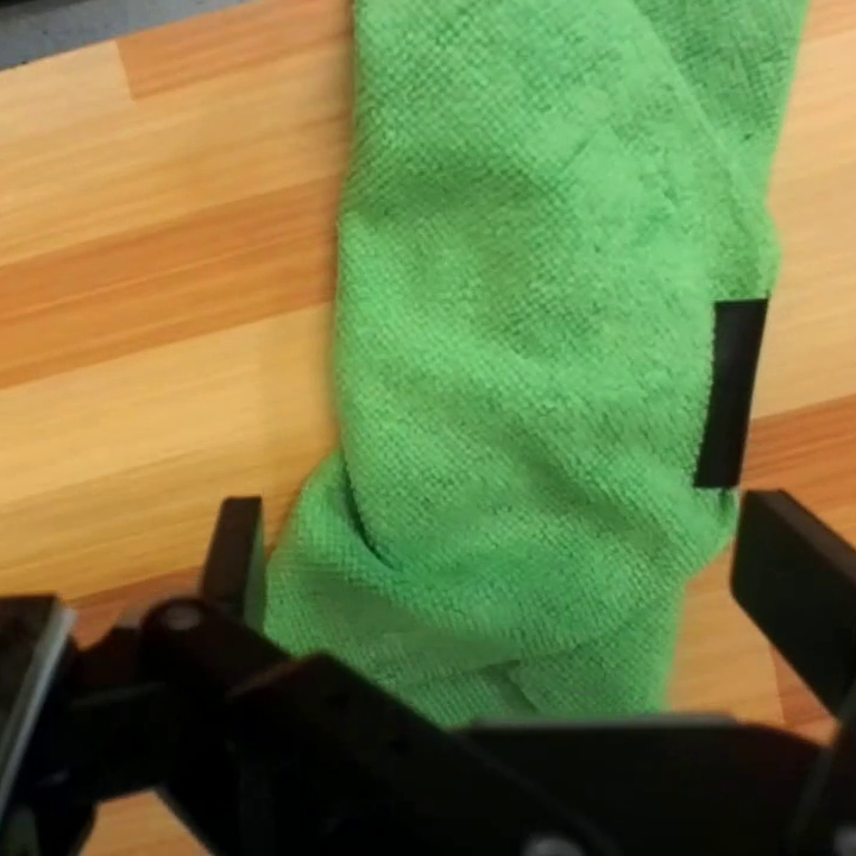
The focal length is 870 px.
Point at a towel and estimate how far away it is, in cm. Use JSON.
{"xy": [555, 235], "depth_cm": 19.9}
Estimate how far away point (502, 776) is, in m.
0.08
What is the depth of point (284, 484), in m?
0.24
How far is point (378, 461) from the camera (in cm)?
22.1
